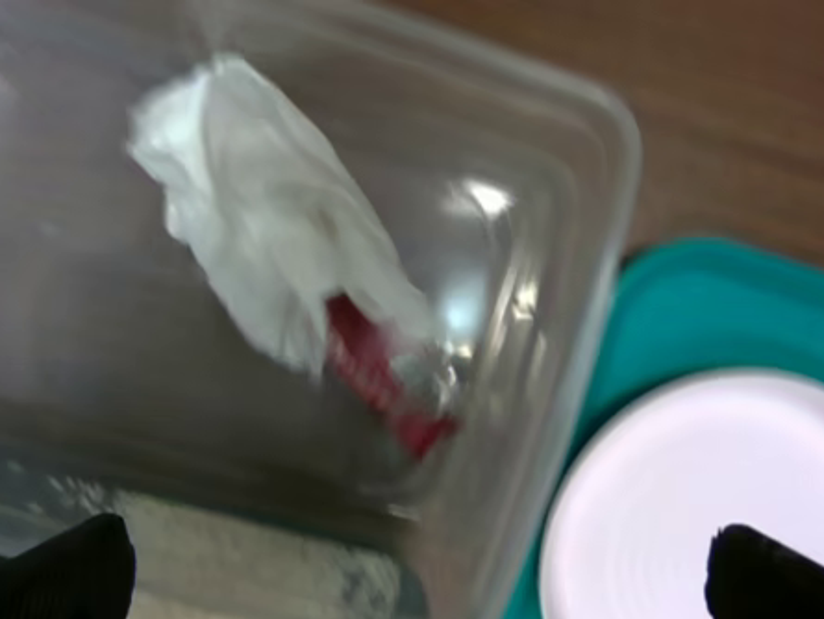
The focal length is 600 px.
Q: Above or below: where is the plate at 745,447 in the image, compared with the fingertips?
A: above
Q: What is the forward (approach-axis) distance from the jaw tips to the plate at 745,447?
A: roughly 0.163 m
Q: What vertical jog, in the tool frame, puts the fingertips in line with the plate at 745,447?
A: down: 0.102 m
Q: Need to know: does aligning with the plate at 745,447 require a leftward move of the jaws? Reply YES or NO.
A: NO
